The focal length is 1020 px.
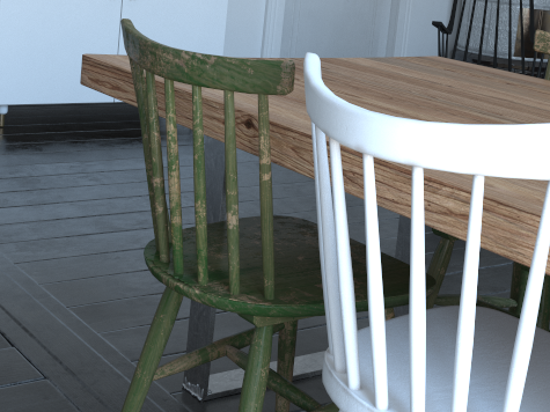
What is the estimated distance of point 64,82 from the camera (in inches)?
182

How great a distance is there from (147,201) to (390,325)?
2.21 m

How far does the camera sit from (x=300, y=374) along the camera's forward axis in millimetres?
2394

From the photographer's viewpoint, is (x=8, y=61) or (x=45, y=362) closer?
(x=45, y=362)

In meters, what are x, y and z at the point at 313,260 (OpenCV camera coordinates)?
(0.07, 0.09, 1.80)

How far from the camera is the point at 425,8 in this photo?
261 inches

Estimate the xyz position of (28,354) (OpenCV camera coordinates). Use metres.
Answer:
(-0.56, 0.33, 2.36)

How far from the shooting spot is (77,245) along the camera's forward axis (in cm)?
312

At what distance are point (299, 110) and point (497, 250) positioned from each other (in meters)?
0.54

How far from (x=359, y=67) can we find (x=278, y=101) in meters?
0.62

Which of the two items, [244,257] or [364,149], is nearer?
[364,149]

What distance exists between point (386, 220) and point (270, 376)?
6.45 feet

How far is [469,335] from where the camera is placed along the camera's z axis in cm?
116

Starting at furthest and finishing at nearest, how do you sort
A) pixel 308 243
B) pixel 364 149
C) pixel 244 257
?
1. pixel 308 243
2. pixel 244 257
3. pixel 364 149

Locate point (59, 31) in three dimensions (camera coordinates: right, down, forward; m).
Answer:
(-0.98, -0.78, 4.53)

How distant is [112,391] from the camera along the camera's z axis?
2.23 m

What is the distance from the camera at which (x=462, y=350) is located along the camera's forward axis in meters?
1.17

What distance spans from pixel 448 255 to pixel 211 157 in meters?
0.54

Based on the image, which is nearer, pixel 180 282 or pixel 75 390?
pixel 180 282

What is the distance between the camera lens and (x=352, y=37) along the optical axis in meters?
6.39

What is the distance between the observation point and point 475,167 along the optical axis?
1.07 meters

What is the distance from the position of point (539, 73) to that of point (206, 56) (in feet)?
12.4

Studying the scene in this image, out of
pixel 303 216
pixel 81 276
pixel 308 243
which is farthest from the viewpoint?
pixel 303 216
